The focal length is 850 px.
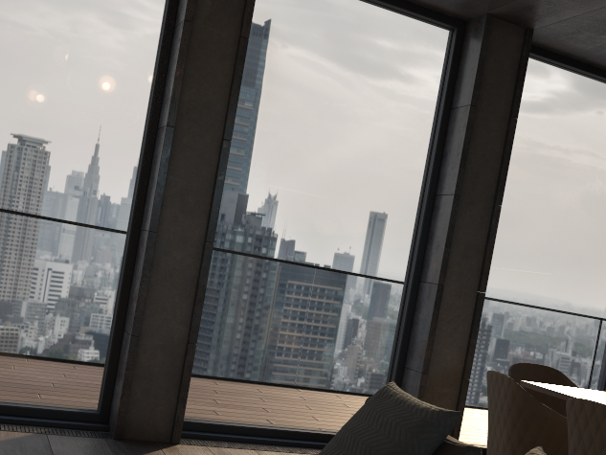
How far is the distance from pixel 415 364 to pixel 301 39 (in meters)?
2.23

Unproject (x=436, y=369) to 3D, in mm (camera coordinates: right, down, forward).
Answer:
(893, 950, 5580)

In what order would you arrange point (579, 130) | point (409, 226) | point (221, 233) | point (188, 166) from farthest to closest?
point (579, 130)
point (409, 226)
point (221, 233)
point (188, 166)

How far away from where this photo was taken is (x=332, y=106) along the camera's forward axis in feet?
18.3

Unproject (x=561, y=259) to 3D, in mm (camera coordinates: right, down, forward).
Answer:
(1943, 232, 6244)

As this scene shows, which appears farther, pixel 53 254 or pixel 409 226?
pixel 409 226

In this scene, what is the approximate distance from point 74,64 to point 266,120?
1164mm

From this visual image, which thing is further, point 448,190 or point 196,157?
point 448,190

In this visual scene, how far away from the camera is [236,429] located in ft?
17.5

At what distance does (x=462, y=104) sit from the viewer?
5695 mm

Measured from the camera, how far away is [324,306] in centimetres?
558

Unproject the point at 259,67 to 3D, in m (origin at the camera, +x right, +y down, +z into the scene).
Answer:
(-0.26, -0.98, 5.41)

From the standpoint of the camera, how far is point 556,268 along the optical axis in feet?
20.4

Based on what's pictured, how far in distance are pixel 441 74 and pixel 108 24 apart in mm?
2196

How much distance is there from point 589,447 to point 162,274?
268 cm

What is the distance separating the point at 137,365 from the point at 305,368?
3.84ft

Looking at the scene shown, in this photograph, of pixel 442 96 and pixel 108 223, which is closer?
pixel 108 223

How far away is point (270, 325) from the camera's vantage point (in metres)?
5.45

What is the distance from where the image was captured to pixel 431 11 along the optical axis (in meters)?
5.77

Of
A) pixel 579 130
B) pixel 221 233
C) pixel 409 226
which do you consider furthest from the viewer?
pixel 579 130

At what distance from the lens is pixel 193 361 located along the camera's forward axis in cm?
528

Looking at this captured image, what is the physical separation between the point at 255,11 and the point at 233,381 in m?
2.31

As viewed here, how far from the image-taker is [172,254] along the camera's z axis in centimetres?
496
